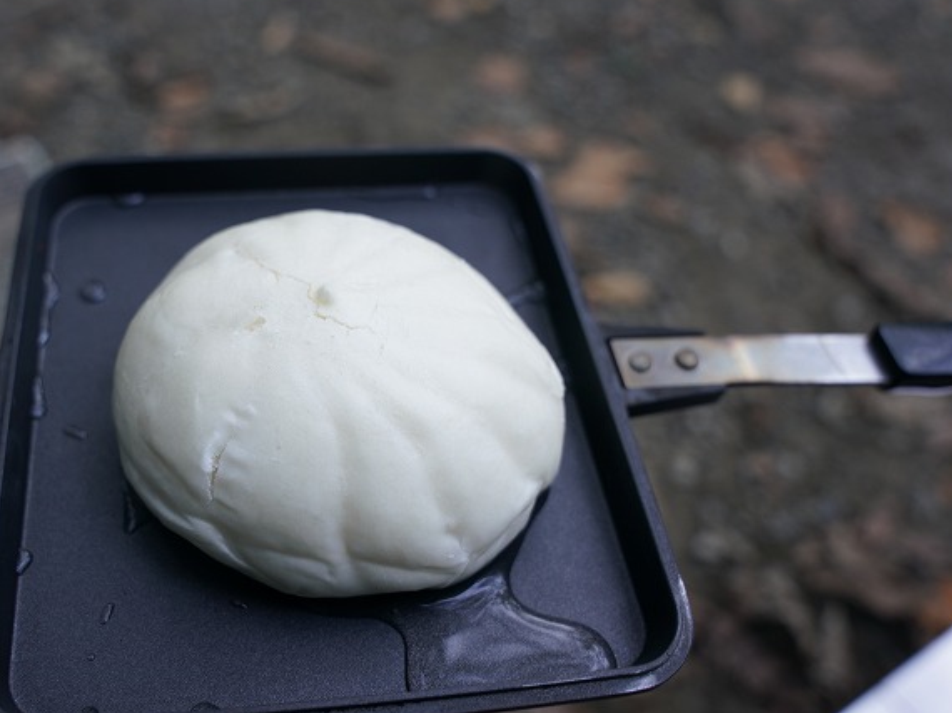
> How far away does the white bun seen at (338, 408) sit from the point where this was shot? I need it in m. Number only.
0.234
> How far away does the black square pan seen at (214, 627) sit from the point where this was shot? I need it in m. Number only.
0.246
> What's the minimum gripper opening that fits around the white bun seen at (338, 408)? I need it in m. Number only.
0.094
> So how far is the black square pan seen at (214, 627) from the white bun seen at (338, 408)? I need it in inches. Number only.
2.2
